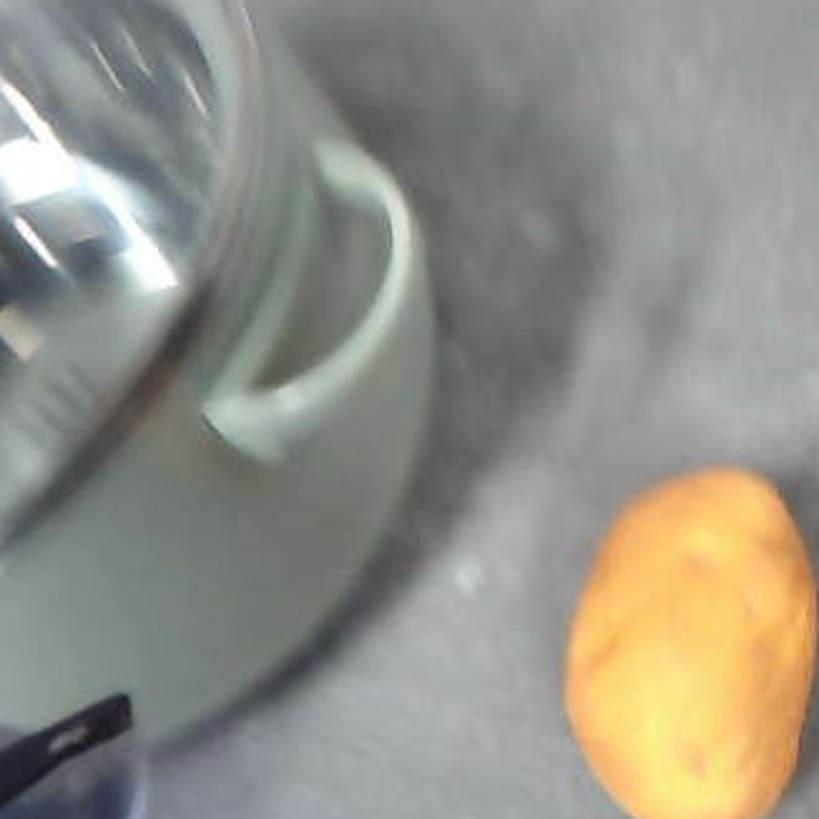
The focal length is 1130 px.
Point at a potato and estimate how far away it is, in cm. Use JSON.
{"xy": [694, 651], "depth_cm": 26.9}
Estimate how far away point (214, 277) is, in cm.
24.3
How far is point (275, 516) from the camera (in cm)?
28.2
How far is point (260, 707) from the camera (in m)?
0.35
